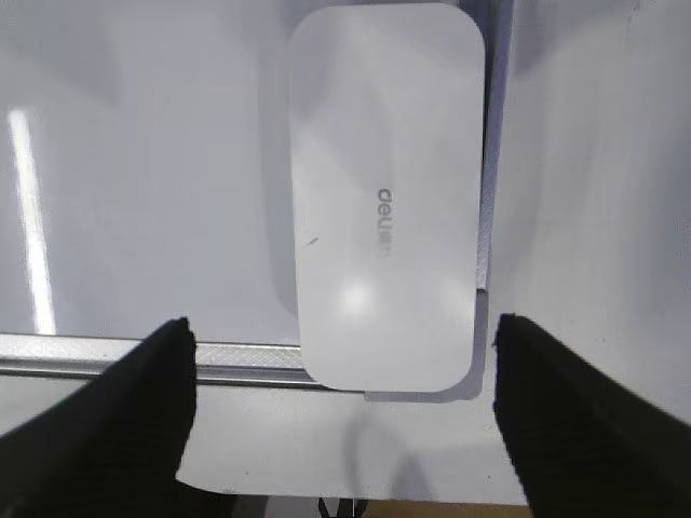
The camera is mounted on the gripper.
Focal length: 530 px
Question: how do i move the hand so it points straight at the eraser at x=388, y=193, left/right and up/down
Answer in centimeters.
Answer: right by 1.7, then up by 1.4

Question: How far does the TCP still need to travel forward to reach the level of the eraser at x=388, y=193 in centimeters? Just the number.
Answer: 6.8

